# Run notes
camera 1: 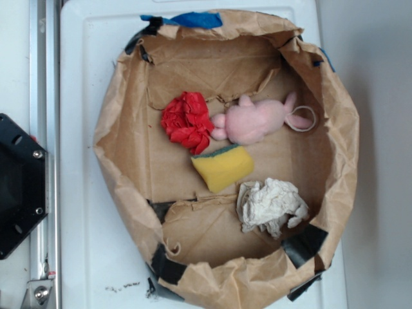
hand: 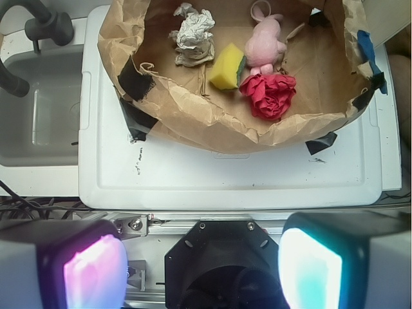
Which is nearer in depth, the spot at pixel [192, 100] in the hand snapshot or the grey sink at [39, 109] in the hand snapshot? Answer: the spot at pixel [192, 100] in the hand snapshot
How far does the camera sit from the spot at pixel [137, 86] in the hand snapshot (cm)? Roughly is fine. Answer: 17 centimeters
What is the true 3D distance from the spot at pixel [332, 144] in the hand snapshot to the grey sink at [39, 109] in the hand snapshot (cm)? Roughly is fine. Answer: 43 centimeters
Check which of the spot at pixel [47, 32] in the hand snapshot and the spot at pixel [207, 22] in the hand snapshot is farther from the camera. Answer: the spot at pixel [47, 32] in the hand snapshot
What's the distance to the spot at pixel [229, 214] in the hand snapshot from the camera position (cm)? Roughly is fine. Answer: 27 centimeters
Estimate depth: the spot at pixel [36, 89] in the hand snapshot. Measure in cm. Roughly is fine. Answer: 33 centimeters
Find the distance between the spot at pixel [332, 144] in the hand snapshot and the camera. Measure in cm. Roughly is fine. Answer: 27 centimeters
